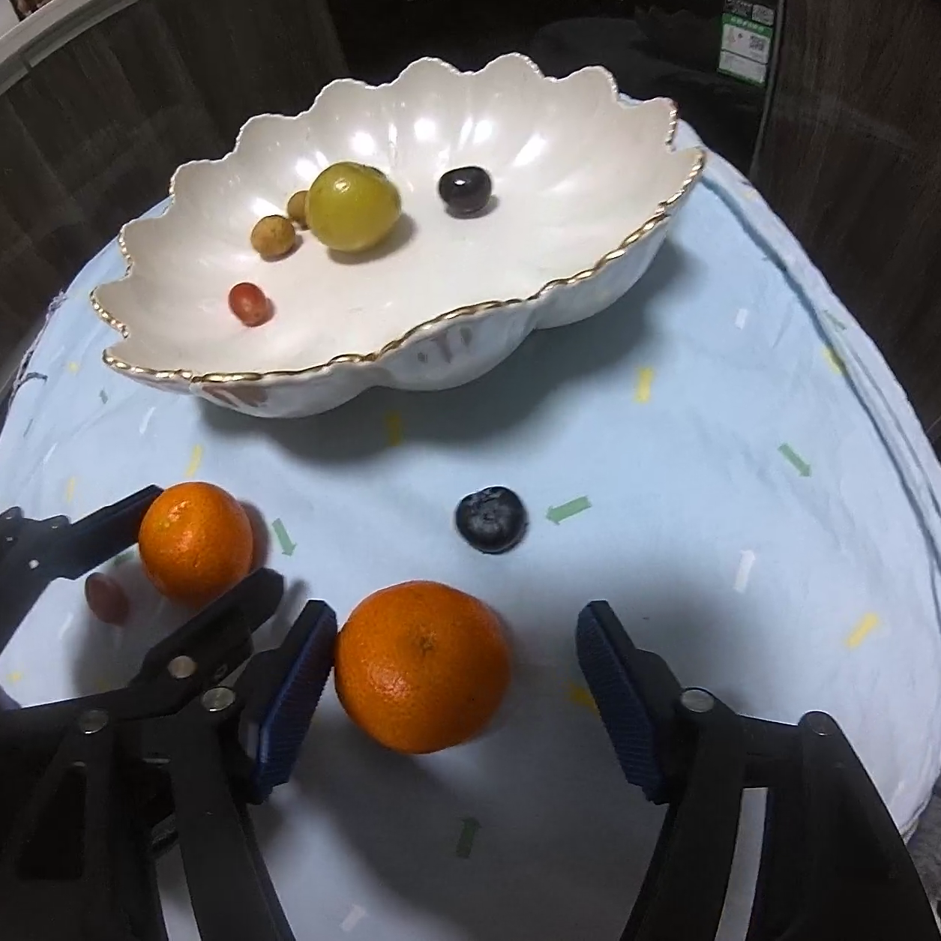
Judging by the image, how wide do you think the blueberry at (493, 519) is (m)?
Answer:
0.021 metres
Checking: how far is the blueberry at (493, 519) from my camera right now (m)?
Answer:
0.139 metres
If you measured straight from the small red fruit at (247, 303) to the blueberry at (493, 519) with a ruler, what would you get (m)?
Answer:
0.159 metres
